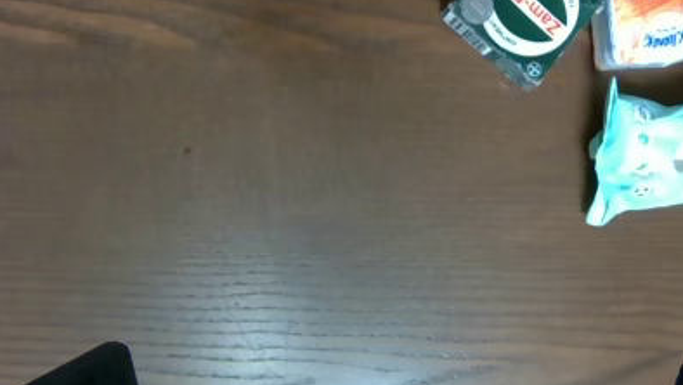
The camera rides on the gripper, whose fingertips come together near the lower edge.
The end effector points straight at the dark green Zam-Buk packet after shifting 6.2 cm right and 2.0 cm up.
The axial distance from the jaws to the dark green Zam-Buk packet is 23.4 cm.
